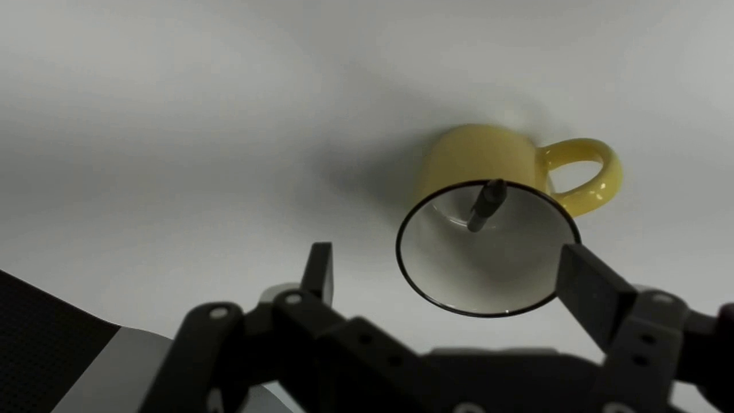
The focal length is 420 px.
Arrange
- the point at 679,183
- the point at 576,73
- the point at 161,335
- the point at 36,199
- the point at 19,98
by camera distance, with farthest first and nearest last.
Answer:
1. the point at 161,335
2. the point at 36,199
3. the point at 19,98
4. the point at 679,183
5. the point at 576,73

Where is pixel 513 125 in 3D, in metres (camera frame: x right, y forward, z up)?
(0.094, 0.273, 0.054)

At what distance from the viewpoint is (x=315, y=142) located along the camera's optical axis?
30.5 cm

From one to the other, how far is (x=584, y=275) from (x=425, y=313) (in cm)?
25.8

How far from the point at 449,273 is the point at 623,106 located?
0.146 meters

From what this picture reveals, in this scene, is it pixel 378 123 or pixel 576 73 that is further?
pixel 378 123

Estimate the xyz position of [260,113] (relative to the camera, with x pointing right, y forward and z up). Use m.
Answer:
(-0.078, 0.300, 0.068)

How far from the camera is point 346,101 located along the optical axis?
28.3 centimetres

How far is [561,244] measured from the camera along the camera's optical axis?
9.05 inches

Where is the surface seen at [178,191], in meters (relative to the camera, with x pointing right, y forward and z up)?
(-0.160, 0.354, 0.014)

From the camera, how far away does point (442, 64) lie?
10.19 inches

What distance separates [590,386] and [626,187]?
0.822 ft

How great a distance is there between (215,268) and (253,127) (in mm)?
162

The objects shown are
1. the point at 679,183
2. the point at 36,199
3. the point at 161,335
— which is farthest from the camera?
the point at 161,335

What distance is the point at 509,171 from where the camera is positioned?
0.212m

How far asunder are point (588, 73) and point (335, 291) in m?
0.266

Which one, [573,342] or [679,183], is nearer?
[679,183]

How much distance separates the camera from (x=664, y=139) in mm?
260

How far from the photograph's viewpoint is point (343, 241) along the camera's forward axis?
1.165 feet

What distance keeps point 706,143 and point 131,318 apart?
0.544 metres

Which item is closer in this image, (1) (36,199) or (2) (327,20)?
(2) (327,20)

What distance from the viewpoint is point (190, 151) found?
329 mm

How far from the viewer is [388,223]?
33.6 centimetres
